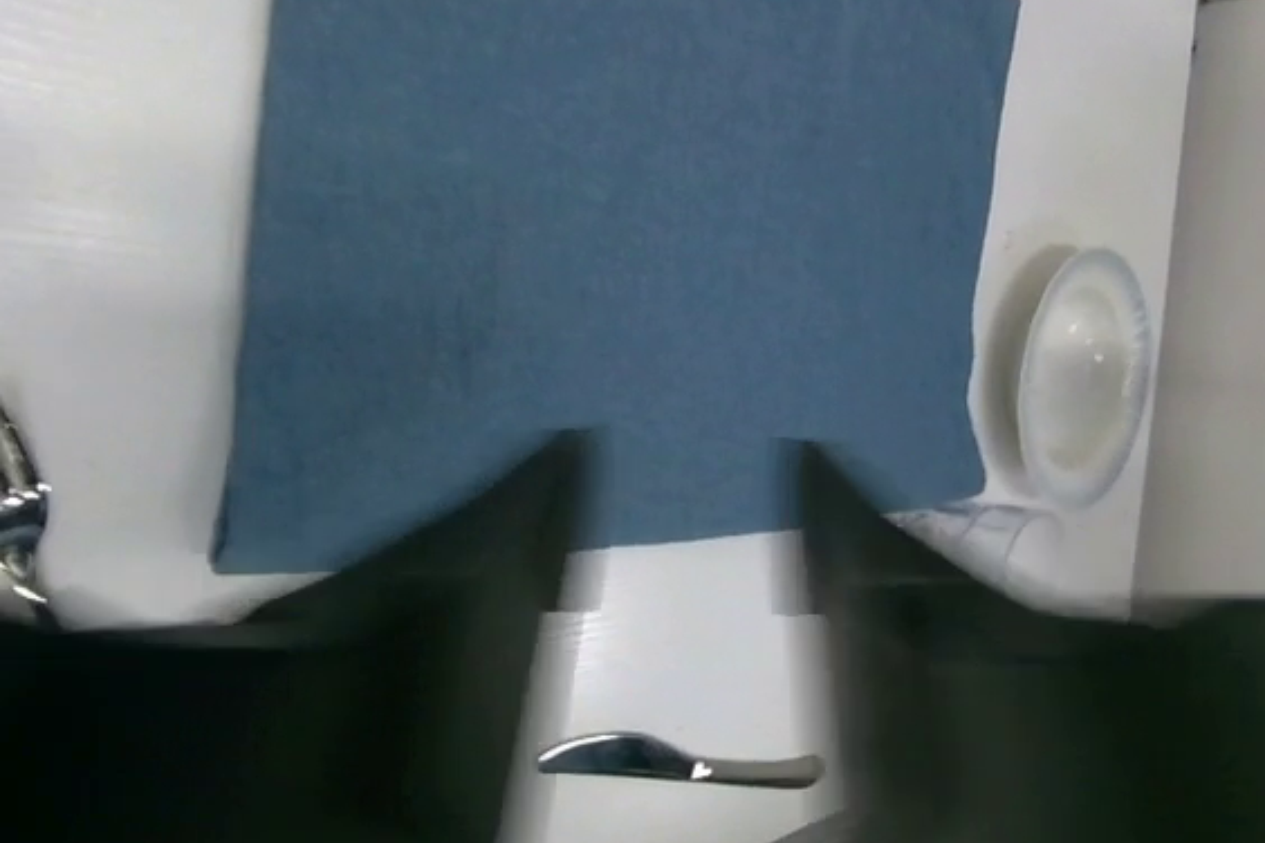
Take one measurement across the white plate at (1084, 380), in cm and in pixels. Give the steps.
Real size ~ 20.5 cm
Edge pixels: (1060, 507), (1107, 249)
Size in the image = sqrt((1107 - 1060)**2 + (507 - 249)**2) = 262 px
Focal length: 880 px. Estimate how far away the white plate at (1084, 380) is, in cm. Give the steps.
Distance = focal length * real size / size in the image = 880 * 20.5 / 262 = 68.9 cm
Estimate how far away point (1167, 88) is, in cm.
81.0
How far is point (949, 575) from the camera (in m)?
0.088
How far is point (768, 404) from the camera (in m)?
0.505
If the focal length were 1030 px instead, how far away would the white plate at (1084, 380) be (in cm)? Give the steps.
Distance = focal length * real size / size in the image = 1030 * 20.5 / 262 = 80.6 cm
